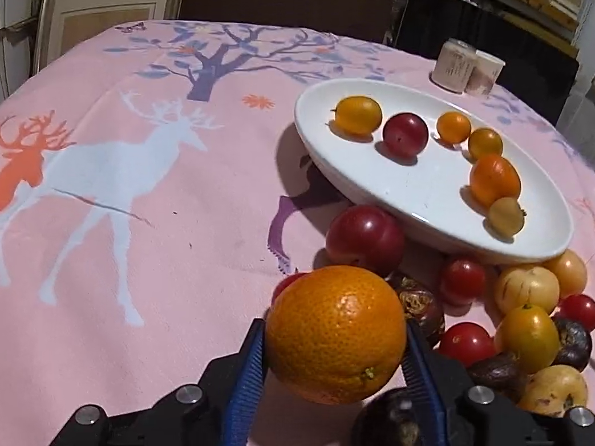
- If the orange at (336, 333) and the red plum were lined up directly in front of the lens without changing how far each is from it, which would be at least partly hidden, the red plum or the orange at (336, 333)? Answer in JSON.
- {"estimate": "the red plum"}
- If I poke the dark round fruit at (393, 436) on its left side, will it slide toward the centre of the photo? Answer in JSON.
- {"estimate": "no"}
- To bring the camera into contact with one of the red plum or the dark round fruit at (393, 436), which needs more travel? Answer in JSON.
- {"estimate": "the red plum"}
